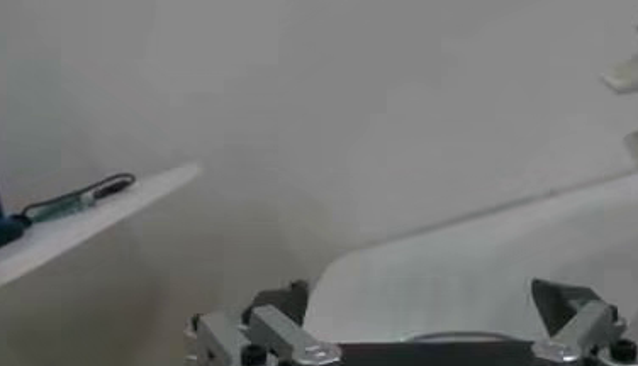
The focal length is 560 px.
Query: Between the surface at column 65, row 138 and the surface at column 535, row 2, which is nearer the lens?
Result: the surface at column 535, row 2
Query: Between the surface at column 411, row 171 and the surface at column 39, row 273, which is nearer the lens?
Result: the surface at column 411, row 171
Query: Between the surface at column 104, row 214 and the surface at column 453, row 229, which is nearer the lens?
Result: the surface at column 104, row 214
